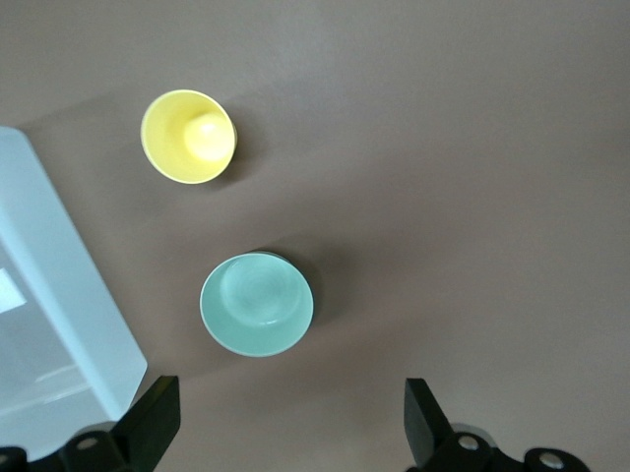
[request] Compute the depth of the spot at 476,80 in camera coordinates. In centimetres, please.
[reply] Maybe 39.3 centimetres.
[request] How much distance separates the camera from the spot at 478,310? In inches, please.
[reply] The depth is 18.3 inches.
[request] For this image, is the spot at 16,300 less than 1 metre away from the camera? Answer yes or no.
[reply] yes
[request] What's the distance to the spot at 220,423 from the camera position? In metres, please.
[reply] 0.493 metres, roughly.
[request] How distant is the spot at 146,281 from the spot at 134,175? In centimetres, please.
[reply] Roughly 12.1 centimetres in a straight line.
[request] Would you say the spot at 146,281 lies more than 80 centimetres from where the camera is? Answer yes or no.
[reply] no
